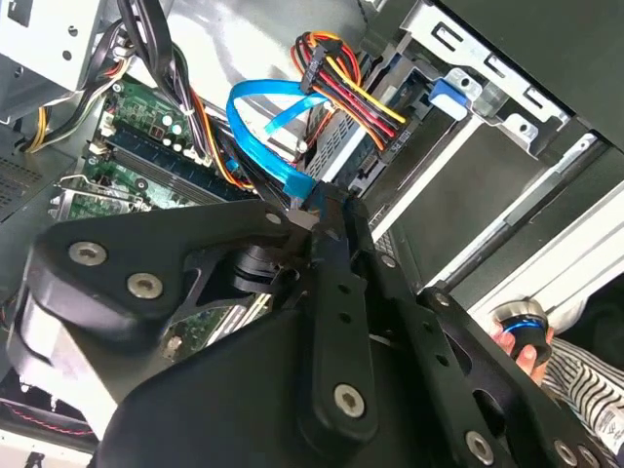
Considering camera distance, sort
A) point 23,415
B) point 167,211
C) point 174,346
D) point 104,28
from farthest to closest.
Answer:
point 174,346
point 23,415
point 104,28
point 167,211

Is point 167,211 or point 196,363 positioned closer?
point 196,363

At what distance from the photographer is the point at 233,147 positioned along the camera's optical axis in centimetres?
27.4

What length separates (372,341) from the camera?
91 millimetres

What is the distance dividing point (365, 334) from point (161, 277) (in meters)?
0.042

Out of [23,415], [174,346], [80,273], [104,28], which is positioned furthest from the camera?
[174,346]

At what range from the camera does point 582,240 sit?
1.319 ft

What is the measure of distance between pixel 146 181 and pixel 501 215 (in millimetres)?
289

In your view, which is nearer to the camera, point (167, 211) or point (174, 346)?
point (167, 211)

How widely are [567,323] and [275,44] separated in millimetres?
744

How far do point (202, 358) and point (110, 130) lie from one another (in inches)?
11.22

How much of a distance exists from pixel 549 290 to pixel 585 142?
1.098 ft

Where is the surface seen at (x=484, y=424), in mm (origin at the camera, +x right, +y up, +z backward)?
(32, -36, -71)

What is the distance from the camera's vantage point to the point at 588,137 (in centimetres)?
16.4

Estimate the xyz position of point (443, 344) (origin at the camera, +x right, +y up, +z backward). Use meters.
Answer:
(0.030, -0.026, -0.088)

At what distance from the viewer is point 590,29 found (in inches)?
5.32

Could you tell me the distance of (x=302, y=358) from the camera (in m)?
0.073

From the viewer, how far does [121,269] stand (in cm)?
7.0

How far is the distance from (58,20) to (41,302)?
0.426 feet

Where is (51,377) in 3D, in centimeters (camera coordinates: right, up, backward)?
(-4.8, -2.7, -7.1)

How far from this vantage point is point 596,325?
27.56 inches

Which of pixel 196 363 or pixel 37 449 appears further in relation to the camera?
pixel 37 449

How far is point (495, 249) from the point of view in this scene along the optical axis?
7.53 inches
